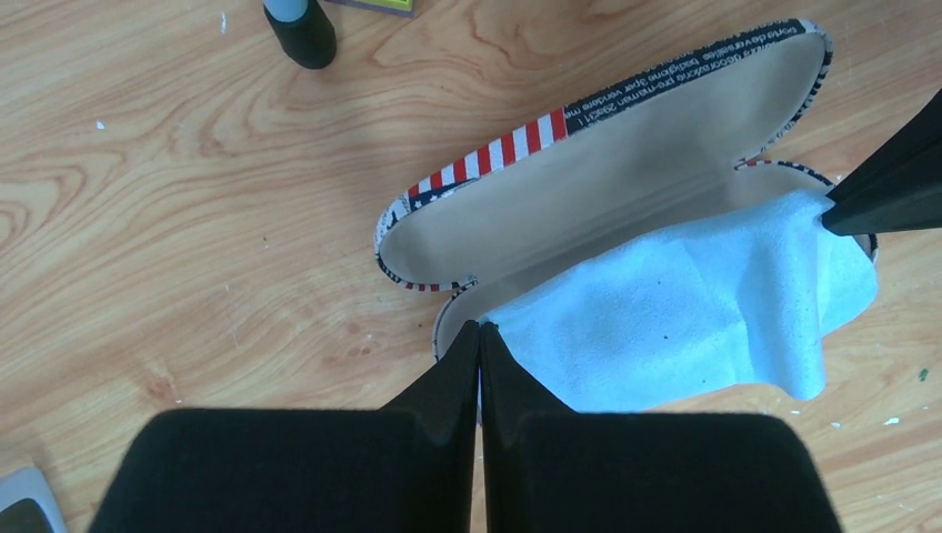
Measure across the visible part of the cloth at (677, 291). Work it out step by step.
True span ≈ 5.8 cm
Edge pixels: (660, 230), (705, 392)
Span in the image = √((705 - 660)² + (392 - 230)²) = 168 px
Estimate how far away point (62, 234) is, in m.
0.20
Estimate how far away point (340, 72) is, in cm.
18.5
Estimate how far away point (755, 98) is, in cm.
16.7
